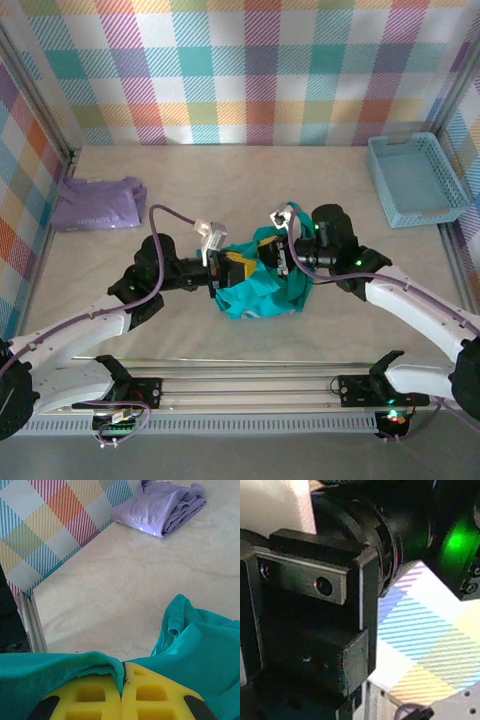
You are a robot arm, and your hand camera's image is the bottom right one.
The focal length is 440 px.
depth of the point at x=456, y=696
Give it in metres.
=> 0.418
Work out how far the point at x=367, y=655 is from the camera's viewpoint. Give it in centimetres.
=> 13.3
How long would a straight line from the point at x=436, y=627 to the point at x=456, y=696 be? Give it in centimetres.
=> 31.4
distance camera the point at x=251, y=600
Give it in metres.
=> 0.124
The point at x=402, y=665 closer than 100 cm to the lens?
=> yep
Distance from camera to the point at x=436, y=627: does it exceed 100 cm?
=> nope
